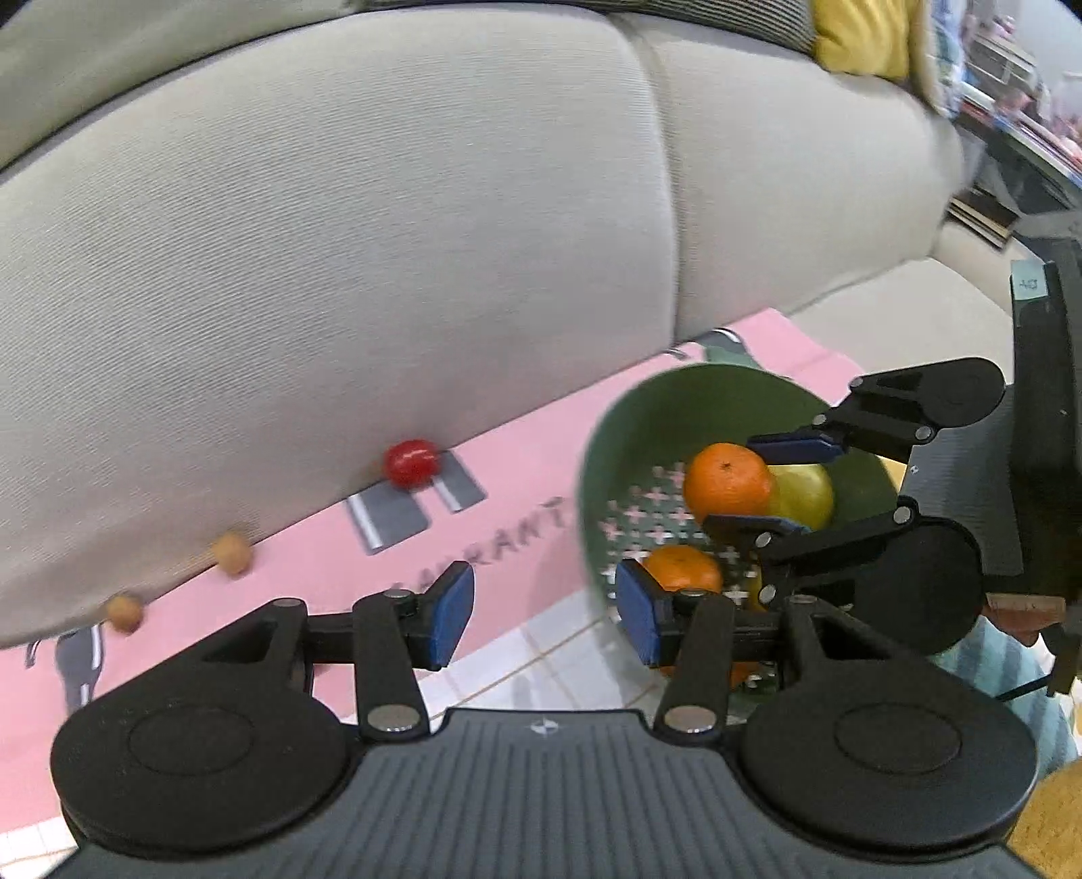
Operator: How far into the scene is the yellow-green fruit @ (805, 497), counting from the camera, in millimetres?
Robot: 247 millimetres
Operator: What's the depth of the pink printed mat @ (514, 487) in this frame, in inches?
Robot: 12 inches
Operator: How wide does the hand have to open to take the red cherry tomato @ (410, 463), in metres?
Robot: 0.04 metres
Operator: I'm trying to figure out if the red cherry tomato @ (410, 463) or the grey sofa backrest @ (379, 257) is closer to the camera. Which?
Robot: the grey sofa backrest
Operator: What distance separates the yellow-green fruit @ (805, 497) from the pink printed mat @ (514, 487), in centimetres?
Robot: 17 centimetres
